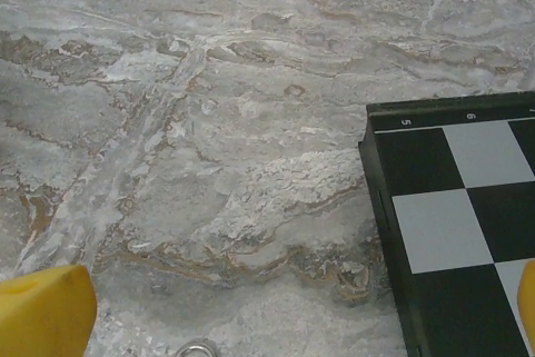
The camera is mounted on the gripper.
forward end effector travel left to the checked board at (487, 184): 4.8 inches
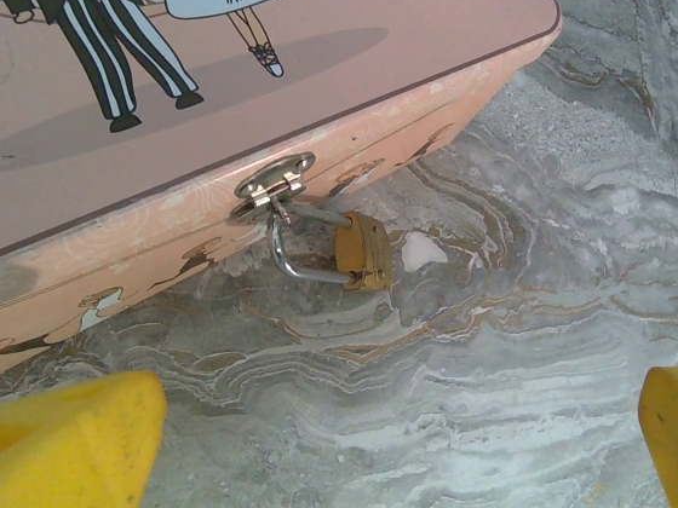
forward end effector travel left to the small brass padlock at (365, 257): 3.3 inches
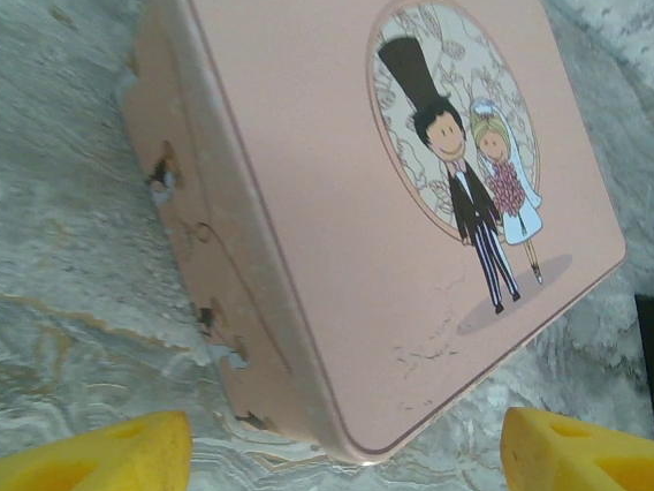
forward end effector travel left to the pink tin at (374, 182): 3.5 inches
